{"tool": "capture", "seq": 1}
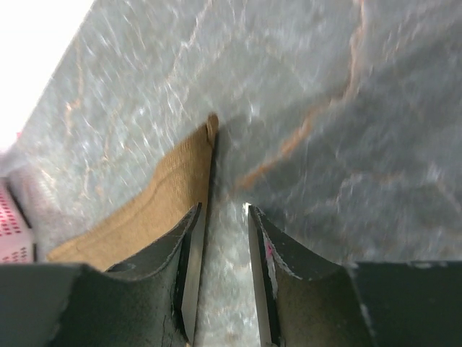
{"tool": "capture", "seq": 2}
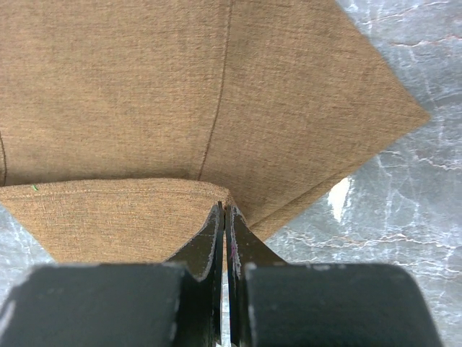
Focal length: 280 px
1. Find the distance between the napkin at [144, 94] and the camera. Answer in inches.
8.2
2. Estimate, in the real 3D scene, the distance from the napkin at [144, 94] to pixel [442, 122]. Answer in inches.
7.7
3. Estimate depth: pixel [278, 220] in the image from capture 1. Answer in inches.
5.7
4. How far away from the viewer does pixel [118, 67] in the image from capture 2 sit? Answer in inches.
8.2
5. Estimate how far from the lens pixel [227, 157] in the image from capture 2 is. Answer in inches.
7.6
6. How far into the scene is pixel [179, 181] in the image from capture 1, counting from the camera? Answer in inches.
6.7
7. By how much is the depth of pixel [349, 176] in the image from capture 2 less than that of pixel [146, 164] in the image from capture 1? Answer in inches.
1.2
